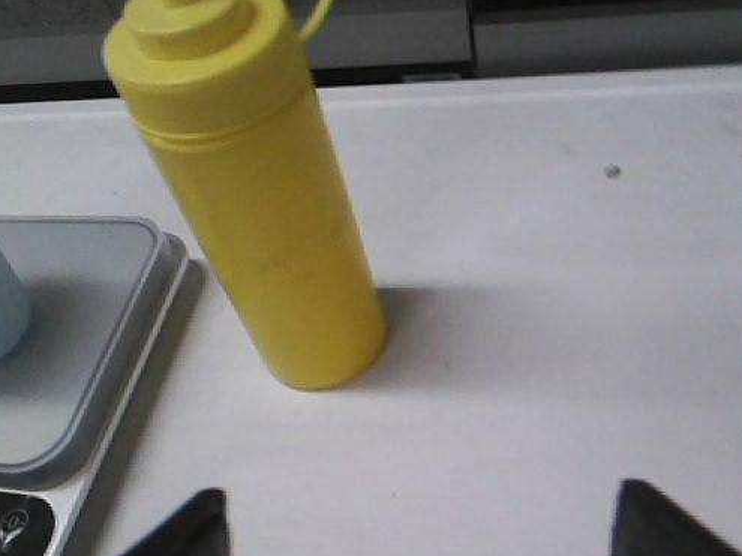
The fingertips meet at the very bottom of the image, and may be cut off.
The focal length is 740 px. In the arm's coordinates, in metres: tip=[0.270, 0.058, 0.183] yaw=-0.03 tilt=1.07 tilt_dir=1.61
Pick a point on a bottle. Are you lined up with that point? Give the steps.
Bottle: pixel (263, 204)
Where the gripper would land if it went straight down: below the picture
Offset right in the picture ~ -0.060 m
Offset up in the picture ~ 0.139 m
Picture right, in the arm's axes = (cos(yaw), sin(yaw)) = (cos(-0.03), sin(-0.03)) = (1.000, -0.030)
Picture up, in the arm's axes = (-sin(yaw), cos(yaw)) = (0.030, 1.000)
Move = offset right * picture right + offset up * picture up = -0.060 * (1.000, -0.030) + 0.139 * (0.030, 1.000) = (-0.056, 0.141) m
New position = tip + move = (0.270, 0.058) + (-0.056, 0.141) = (0.214, 0.199) m
Distance to move = sqrt((-0.056)**2 + 0.141**2) = 0.152 m
Lined up (within 0.02 m)? 0.152 >= 0.02, so no
